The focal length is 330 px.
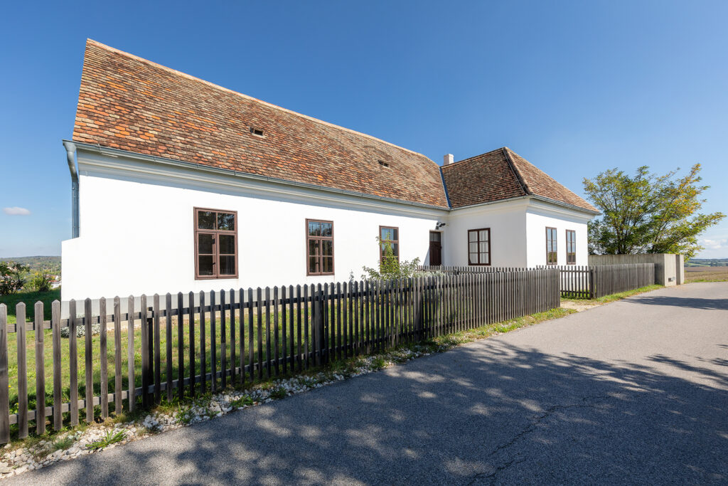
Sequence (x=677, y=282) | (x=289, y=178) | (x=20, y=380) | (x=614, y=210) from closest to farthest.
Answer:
(x=20, y=380)
(x=289, y=178)
(x=677, y=282)
(x=614, y=210)

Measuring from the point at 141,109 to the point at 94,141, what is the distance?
237 centimetres

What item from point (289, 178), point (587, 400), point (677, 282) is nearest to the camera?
point (587, 400)

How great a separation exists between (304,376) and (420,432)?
211 cm

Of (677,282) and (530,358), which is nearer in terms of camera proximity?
(530,358)

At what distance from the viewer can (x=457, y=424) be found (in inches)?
135

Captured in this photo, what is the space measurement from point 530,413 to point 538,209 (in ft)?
43.5

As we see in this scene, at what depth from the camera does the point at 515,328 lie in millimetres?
7992

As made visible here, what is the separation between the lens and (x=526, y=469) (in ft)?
8.82

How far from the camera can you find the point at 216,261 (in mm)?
9719

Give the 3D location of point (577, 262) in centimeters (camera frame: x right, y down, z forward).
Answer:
(1156, 104, 1762)

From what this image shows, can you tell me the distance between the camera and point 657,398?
4.00 meters

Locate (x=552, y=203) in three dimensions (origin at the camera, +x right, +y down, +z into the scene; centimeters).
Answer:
(895, -185, 1545)

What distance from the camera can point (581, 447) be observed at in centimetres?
299

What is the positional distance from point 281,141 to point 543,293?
1087 cm

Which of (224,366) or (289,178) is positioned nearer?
(224,366)

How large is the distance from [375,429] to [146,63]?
14189 millimetres

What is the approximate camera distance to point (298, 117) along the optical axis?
16047 mm

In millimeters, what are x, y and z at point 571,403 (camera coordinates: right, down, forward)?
(2500, 1923, 3916)

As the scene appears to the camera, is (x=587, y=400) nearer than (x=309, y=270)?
Yes

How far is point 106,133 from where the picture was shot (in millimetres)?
8133

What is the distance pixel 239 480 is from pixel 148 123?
9985mm

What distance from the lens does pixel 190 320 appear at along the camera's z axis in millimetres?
4098
